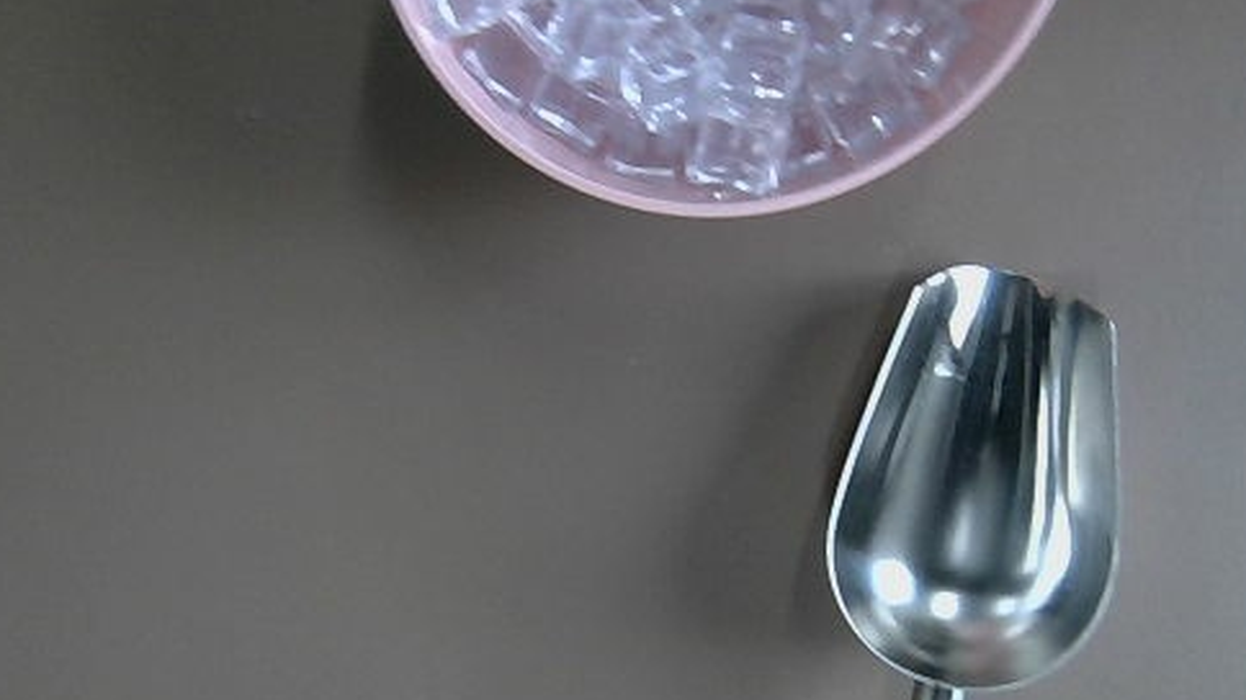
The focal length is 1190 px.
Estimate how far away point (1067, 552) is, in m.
0.42
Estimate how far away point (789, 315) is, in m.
0.44
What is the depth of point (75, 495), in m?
0.46
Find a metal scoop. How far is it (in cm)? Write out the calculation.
Position in the image: (971, 536)
Opposite edges: (829, 569), (1071, 649)
Span in the image = sqrt((1071 - 829)^2 + (649 - 569)^2) = 255 px
True span ≈ 8.8 cm
Depth = focal length * true span / span in the image = 1190 * 8.8 / 255 = 41.1 cm
